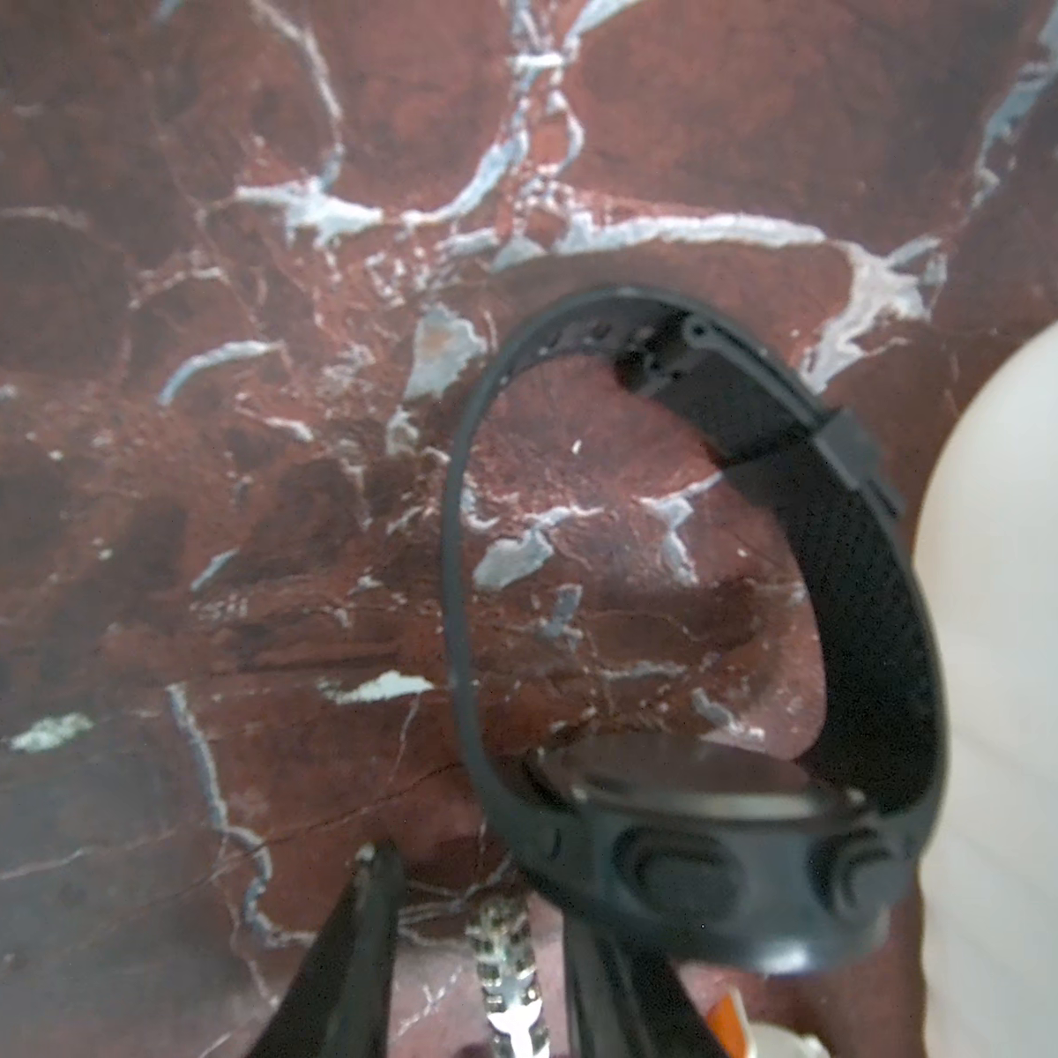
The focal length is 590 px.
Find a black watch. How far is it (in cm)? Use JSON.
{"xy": [738, 857], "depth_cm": 6.0}
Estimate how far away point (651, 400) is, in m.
0.094
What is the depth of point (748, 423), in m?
0.084
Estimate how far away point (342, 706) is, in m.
0.093
